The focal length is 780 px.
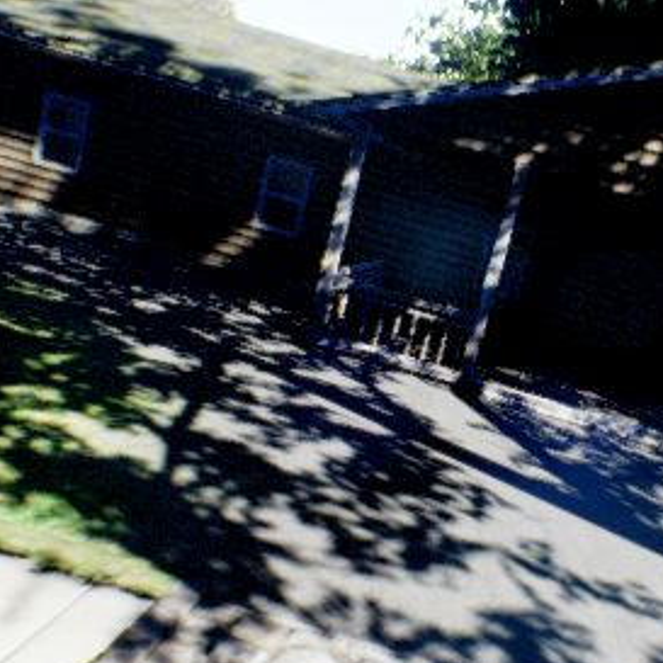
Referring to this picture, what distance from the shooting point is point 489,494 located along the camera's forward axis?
786cm

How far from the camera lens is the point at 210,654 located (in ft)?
14.7

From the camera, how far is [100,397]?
27.3 ft

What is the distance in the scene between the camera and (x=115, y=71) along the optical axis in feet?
59.8

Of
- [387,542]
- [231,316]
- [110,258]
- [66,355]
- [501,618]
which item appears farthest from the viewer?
[110,258]

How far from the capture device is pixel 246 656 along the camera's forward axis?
4.53 metres

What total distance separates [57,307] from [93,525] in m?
6.21

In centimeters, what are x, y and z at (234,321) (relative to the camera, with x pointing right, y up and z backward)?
(-142, 13, -1310)

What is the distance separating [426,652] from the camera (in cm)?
490

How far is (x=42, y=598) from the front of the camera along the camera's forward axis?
184 inches

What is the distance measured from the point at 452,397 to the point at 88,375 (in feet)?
16.6

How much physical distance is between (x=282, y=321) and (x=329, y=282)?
180 centimetres

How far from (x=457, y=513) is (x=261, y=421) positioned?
247 cm

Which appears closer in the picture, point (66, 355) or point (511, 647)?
point (511, 647)

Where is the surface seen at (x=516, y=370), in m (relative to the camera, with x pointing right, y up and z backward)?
(3.50, -0.75, -14.16)

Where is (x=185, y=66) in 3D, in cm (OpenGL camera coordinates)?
(-283, 550, -1744)

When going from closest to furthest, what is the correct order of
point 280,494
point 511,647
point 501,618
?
point 511,647
point 501,618
point 280,494

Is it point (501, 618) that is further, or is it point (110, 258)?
point (110, 258)

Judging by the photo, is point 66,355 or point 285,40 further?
point 285,40

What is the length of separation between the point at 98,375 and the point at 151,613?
4639 millimetres

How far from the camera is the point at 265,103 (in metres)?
16.2

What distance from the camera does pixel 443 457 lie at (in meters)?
8.69

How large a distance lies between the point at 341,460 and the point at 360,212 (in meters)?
10.1
